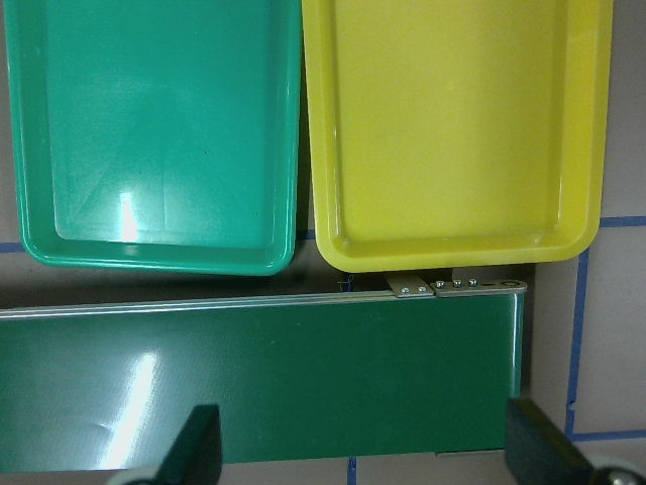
The green tray at (155, 106): offset from the fingertips, in the hand frame? Measure in cm. 16.8 cm to the left, 15.1 cm up, 28.9 cm forward
